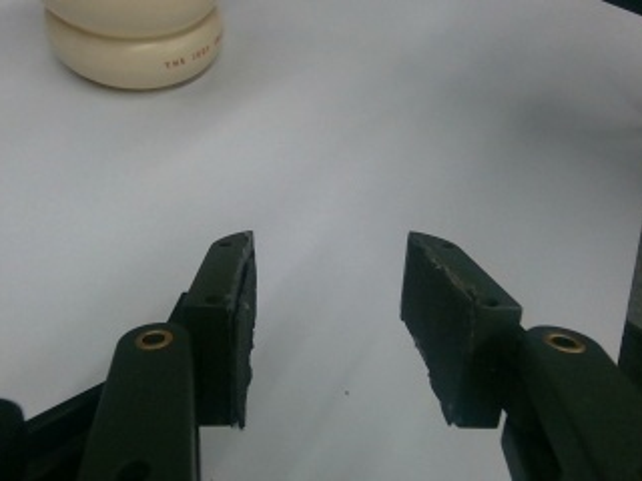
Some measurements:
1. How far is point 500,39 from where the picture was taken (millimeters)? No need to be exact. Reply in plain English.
360 mm from the camera.
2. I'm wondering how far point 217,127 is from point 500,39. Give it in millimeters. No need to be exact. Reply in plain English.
Straight line: 253 mm.
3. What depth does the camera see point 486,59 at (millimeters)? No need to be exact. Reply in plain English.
Point 486,59 sits about 340 mm away.
